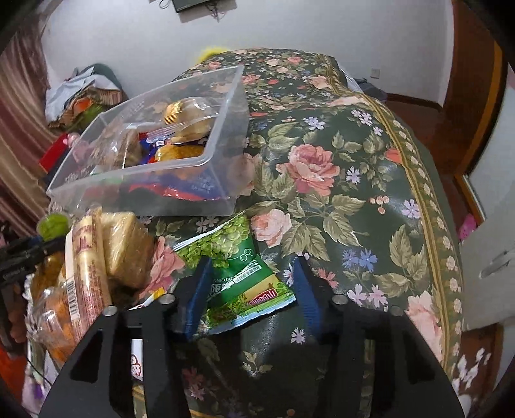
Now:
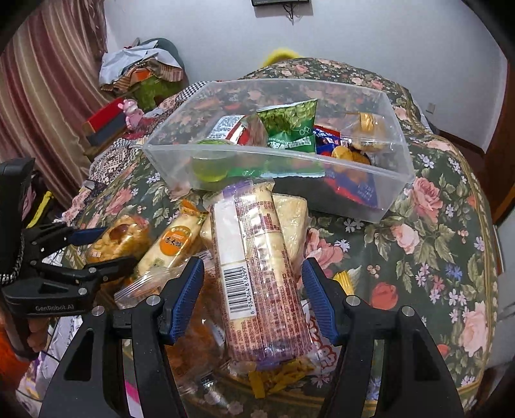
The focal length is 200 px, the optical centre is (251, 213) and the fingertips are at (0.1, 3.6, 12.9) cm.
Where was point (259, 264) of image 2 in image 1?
[79, 278]
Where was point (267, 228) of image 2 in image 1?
[82, 248]
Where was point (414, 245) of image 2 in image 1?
[283, 233]
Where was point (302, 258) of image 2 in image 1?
[142, 269]
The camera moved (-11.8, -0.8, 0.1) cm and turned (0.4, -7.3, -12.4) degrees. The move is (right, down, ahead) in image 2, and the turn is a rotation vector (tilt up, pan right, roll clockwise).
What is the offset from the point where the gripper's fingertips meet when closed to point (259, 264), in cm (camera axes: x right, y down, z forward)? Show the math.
In image 1: (79, 278)
Lens distortion: too large to triangulate
Depth by eye: about 10.6 cm
Right of the camera = (x - centre x) * depth / focal length = (259 - 251) * 10.6 / 200 = 0.4 cm
Down from the camera = (y - centre y) * depth / focal length = (264 - 213) * 10.6 / 200 = 2.7 cm
Offset = (right, down, depth) - fingertips = (0.4, 2.7, 10.6) - (0.1, 3.6, 12.9) = (0.3, -0.9, -2.3) cm
Would the fingertips close on that exact spot? maybe
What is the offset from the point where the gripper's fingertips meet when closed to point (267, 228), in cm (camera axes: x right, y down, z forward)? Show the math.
In image 1: (82, 248)
Lens distortion: too large to triangulate
Depth by eye: about 11.6 cm
Right of the camera = (x - centre x) * depth / focal length = (267 - 251) * 11.6 / 200 = 0.9 cm
Down from the camera = (y - centre y) * depth / focal length = (228 - 213) * 11.6 / 200 = 0.9 cm
Offset = (right, down, depth) - fingertips = (0.9, 0.9, 11.6) - (0.1, 3.6, 12.9) = (0.8, -2.7, -1.3) cm
Would the fingertips close on that exact spot? no
